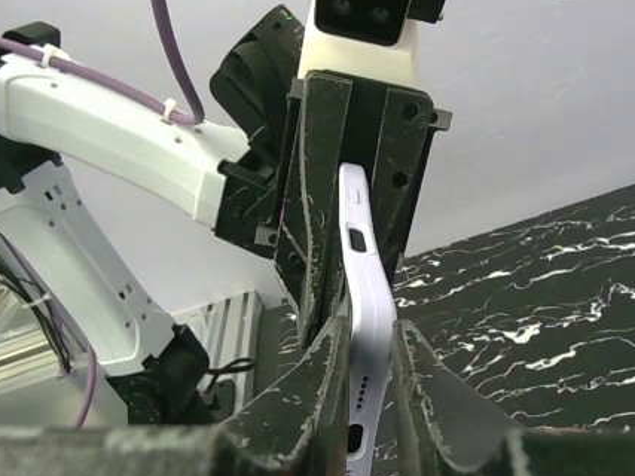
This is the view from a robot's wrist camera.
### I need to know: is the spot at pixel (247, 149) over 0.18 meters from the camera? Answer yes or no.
Yes.

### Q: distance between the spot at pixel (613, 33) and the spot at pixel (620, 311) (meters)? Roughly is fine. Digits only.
0.39

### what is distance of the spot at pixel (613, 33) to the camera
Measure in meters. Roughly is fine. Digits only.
0.75

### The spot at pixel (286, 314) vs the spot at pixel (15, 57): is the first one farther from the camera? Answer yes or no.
Yes.

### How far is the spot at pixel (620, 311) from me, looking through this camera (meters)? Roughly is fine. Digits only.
0.59

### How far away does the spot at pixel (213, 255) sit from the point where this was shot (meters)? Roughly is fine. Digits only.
0.89

